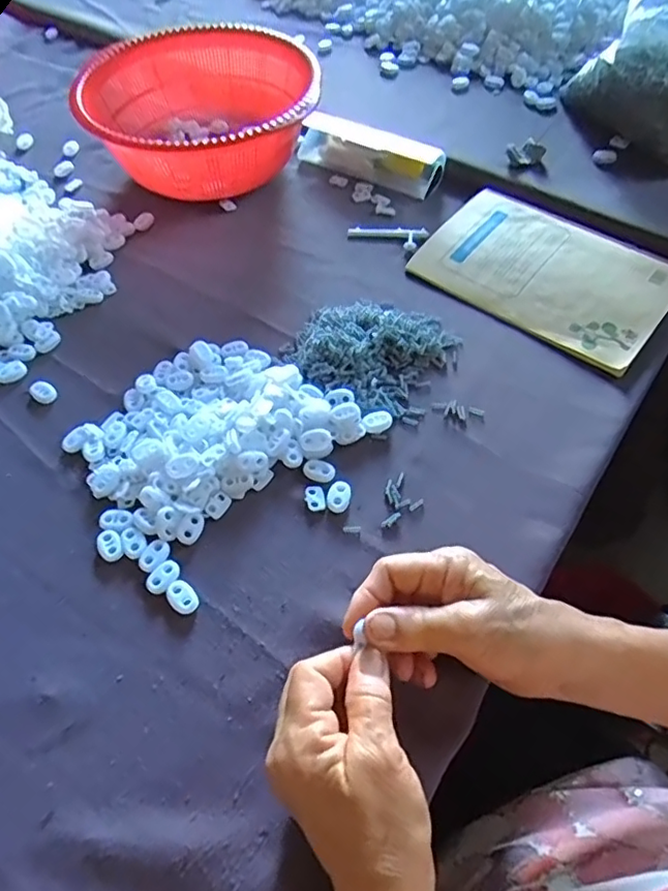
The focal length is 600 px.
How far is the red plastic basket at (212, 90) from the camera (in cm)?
61.7
